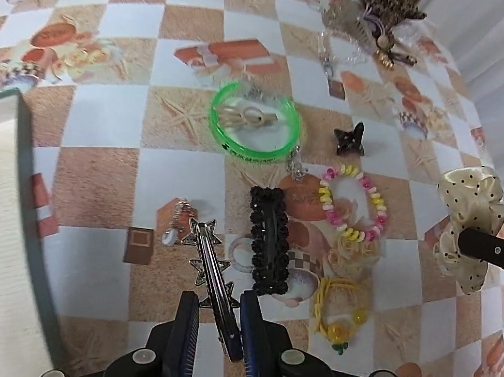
* **the black hair clip @ x=269, y=218 - width:** 26mm.
* **the black hair clip @ x=269, y=218 longest dimension:** 79mm.
* **range to the black hair clip @ x=269, y=218:** 218mm.
